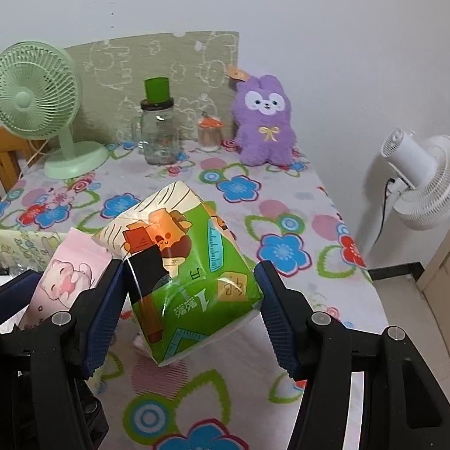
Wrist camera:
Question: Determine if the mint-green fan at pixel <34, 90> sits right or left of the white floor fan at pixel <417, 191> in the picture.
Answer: left

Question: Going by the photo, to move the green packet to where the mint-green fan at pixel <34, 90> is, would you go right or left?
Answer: left

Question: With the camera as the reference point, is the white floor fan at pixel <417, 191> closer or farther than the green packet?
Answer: farther

